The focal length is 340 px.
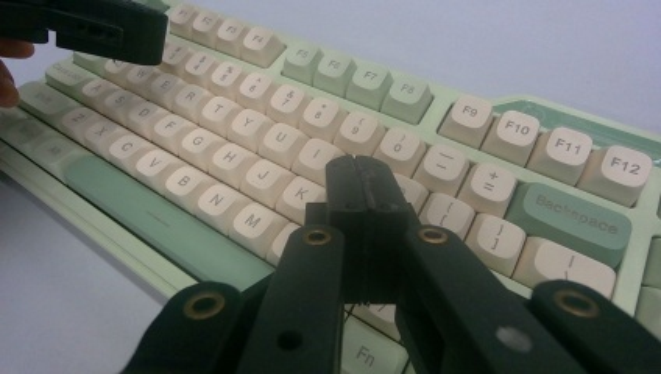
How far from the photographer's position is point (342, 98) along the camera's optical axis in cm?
16.2

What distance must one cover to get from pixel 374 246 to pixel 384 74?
0.104 metres

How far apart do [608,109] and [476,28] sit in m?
0.097

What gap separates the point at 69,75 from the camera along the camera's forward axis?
0.185 meters

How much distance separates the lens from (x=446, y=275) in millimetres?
59

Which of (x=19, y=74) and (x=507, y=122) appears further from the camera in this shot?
(x=19, y=74)

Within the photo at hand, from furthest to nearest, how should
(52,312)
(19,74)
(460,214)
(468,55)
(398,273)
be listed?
1. (19,74)
2. (468,55)
3. (52,312)
4. (460,214)
5. (398,273)

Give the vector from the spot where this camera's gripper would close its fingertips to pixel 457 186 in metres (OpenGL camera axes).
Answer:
(0.040, 0.007, -0.018)

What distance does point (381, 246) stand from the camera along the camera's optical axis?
0.074m

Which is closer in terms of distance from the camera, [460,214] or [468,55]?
[460,214]

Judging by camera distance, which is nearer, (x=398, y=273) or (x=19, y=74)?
(x=398, y=273)

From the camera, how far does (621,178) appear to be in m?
0.119

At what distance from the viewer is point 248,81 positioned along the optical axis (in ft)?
0.540

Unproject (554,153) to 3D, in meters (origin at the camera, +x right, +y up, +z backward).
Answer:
(0.084, 0.012, -0.127)

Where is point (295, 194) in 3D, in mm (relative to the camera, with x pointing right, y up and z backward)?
(-14, -3, -134)

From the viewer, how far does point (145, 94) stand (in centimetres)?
17.6

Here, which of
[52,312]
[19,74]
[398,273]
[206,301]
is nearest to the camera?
[206,301]

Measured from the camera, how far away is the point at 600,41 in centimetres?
21.6

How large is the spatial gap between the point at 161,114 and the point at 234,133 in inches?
1.63

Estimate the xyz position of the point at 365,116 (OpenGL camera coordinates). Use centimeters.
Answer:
(1.5, 3.0, -14.6)

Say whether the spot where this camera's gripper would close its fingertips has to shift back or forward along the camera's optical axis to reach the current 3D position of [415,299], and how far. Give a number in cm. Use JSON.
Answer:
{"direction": "back", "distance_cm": 4.2}

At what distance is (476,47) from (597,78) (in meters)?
0.072

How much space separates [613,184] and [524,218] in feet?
0.113

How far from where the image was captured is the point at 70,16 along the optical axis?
12.9cm

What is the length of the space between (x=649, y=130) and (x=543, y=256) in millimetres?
128

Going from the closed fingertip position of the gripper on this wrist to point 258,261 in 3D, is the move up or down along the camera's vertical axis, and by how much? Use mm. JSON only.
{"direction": "down", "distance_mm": 21}

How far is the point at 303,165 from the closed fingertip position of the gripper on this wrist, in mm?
38
